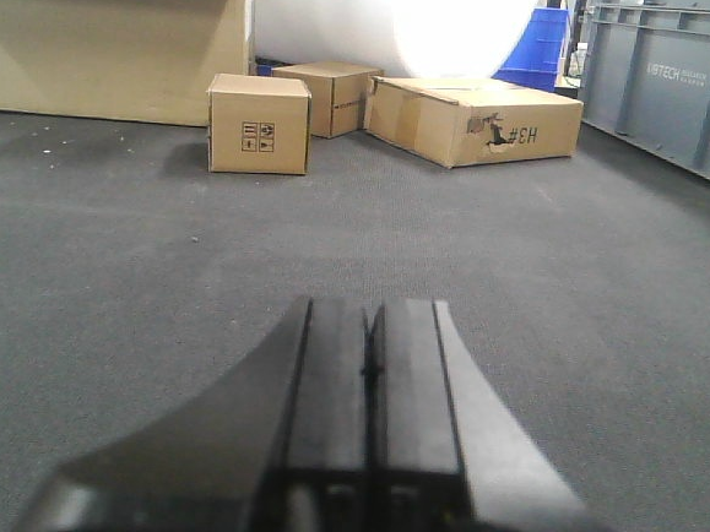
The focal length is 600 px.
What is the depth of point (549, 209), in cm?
69.7
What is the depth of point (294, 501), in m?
0.073
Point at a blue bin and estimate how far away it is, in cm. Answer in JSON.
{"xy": [531, 65], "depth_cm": 140.3}
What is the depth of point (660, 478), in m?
0.305
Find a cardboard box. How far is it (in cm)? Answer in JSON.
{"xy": [460, 121], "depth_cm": 80.9}
